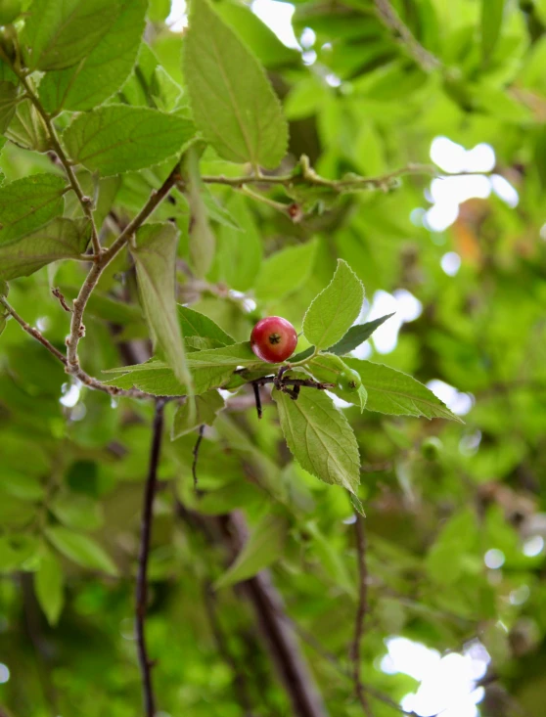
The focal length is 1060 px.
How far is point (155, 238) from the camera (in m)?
0.260
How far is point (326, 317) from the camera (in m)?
0.272
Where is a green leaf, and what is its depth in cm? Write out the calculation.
Pixel: (161, 291)
Edges: (150, 224), (183, 382)
Apparent size = √((183 - 150)² + (382 - 224)²) = 161 px
Real size ≈ 3.8 cm
Depth = focal length × real size / apparent size = 1060 × 3.8 / 161 = 25.0 cm
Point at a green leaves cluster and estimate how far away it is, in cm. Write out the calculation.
Pixel: (313, 404)
Edges: (111, 372), (457, 419)
Apparent size = √((457 - 111)² + (419 - 372)²) = 349 px
Real size ≈ 9.1 cm
Depth = focal length × real size / apparent size = 1060 × 9.1 / 349 = 27.6 cm
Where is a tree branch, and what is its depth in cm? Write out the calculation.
Pixel: (319, 181)
Edges: (202, 179), (436, 173)
Apparent size = √((436 - 202)² + (179 - 173)²) = 234 px
Real size ≈ 7.2 cm
Depth = focal length × real size / apparent size = 1060 × 7.2 / 234 = 32.6 cm
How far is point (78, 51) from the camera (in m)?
0.264
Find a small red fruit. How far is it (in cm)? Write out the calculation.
Pixel: (273, 339)
Edges: (267, 362), (280, 316)
Apparent size = √((280 - 267)² + (362 - 316)²) = 48 px
Real size ≈ 1.2 cm
Depth = focal length × real size / apparent size = 1060 × 1.2 / 48 = 26.5 cm
